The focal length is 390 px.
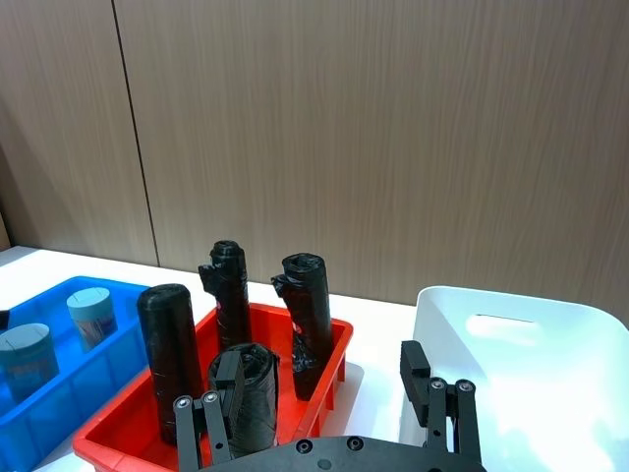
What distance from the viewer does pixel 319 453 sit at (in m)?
0.100

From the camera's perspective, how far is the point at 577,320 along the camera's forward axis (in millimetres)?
404

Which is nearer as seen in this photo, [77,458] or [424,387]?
[424,387]

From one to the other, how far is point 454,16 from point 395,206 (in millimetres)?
254

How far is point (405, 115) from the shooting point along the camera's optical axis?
0.529 metres

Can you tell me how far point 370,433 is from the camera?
1.301 ft

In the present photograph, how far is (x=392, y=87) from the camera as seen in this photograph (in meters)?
0.521

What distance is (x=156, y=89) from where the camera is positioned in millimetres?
628

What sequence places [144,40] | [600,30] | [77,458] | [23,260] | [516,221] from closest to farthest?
1. [77,458]
2. [600,30]
3. [516,221]
4. [144,40]
5. [23,260]

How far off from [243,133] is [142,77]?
0.196 meters

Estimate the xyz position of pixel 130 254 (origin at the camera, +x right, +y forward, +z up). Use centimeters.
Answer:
(-36.5, 77.1, -3.5)

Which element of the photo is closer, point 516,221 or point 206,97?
point 516,221

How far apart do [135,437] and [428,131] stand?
493 millimetres

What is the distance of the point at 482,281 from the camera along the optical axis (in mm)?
577

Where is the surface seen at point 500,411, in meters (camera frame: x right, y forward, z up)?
(0.205, 0.418, -0.191)

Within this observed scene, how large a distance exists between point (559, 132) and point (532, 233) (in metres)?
0.137

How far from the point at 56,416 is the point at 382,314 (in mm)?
430

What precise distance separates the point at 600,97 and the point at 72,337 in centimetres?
75.4

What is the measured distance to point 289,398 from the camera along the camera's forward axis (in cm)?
43.6

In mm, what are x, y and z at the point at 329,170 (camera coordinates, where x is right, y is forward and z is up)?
(26, 590, 100)

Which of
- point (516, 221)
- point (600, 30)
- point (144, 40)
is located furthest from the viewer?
point (144, 40)

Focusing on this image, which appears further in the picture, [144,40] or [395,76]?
[144,40]

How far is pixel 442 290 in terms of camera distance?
0.437 meters
